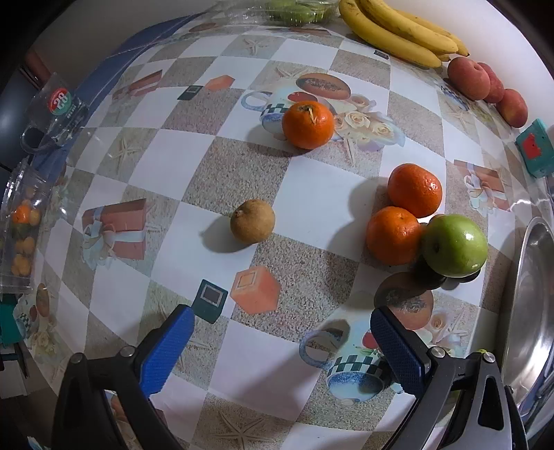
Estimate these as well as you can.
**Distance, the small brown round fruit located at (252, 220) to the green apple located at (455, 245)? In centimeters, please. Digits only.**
10.8

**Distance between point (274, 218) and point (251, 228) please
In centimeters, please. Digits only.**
1.5

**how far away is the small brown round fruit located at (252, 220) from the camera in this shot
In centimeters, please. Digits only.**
11.5

